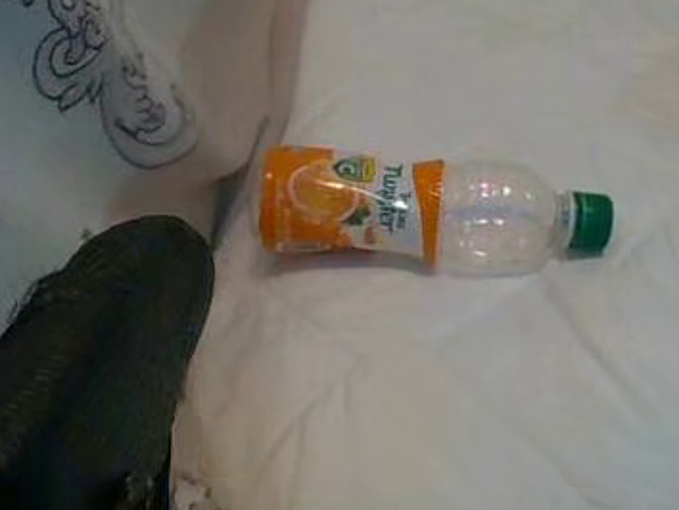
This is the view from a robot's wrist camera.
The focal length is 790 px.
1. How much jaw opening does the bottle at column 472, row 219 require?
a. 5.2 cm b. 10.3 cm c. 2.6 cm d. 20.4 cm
a
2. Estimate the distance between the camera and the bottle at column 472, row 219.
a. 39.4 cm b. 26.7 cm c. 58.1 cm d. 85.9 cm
a
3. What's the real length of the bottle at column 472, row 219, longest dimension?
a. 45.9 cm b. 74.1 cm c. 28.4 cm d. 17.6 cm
d
